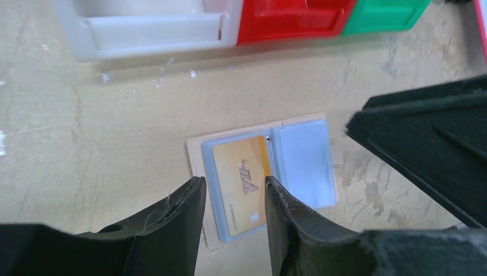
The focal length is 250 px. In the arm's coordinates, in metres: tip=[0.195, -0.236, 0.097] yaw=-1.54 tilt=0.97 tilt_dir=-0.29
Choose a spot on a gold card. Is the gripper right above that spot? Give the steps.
Gold card: pixel (240, 155)
Going straight down, the gripper lands at: (199, 173)
Gap right in the image ≈ 0.038 m
Gap up in the image ≈ 0.016 m
Image right, in the arm's axes = (cos(yaw), sin(yaw)) = (cos(-1.54), sin(-1.54)) = (0.031, -1.000)
Image up, in the arm's axes = (-sin(yaw), cos(yaw)) = (1.000, 0.031)
Move = gap right × image right + gap up × image up = 0.038 × (0.031, -1.000) + 0.016 × (1.000, 0.031) = (0.017, -0.038) m
New position = tip + move = (0.195, -0.236) + (0.017, -0.038) = (0.212, -0.274) m
Distance to move = √(0.017² + (-0.038)²) = 0.042 m
Lined up (within 0.02 m)? 0.042 ≥ 0.02, so no
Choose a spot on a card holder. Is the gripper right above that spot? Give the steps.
Card holder: pixel (298, 152)
Going straight down, the gripper lands at: (199, 173)
Gap right in the image ≈ 0.101 m
Gap up in the image ≈ 0.020 m
Image right, in the arm's axes = (cos(yaw), sin(yaw)) = (cos(-1.54), sin(-1.54)) = (0.031, -1.000)
Image up, in the arm's axes = (-sin(yaw), cos(yaw)) = (1.000, 0.031)
Move = gap right × image right + gap up × image up = 0.101 × (0.031, -1.000) + 0.020 × (1.000, 0.031) = (0.023, -0.100) m
New position = tip + move = (0.195, -0.236) + (0.023, -0.100) = (0.218, -0.336) m
Distance to move = √(0.023² + (-0.100)²) = 0.103 m
Lined up (within 0.02 m)? 0.103 ≥ 0.02, so no
